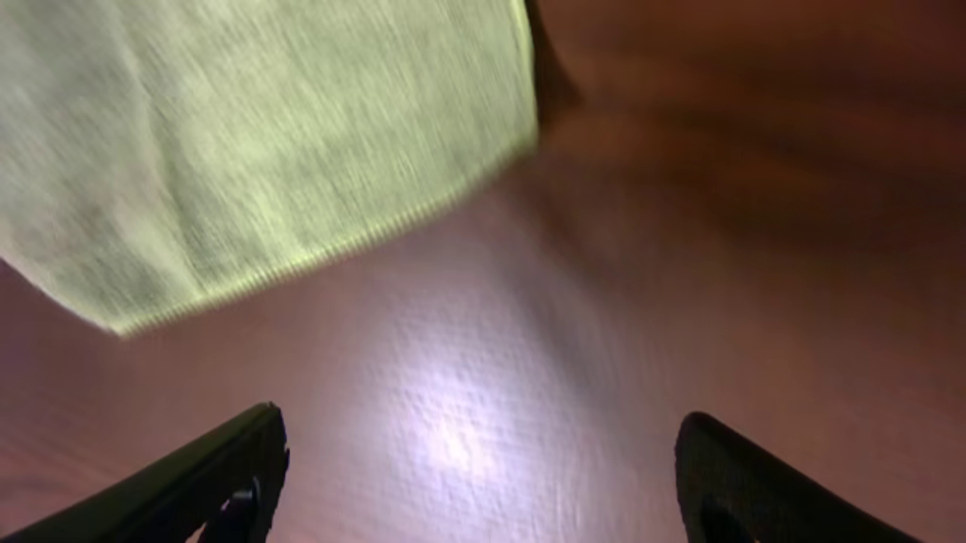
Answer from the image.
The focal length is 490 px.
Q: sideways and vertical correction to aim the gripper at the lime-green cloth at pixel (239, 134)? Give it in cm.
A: Just 9.2 cm left and 4.1 cm up.
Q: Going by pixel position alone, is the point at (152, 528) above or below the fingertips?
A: The point at (152, 528) appears below the fingertips in the photo.
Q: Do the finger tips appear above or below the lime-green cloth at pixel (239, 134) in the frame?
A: The finger tips appear below the lime-green cloth at pixel (239, 134) in the frame.
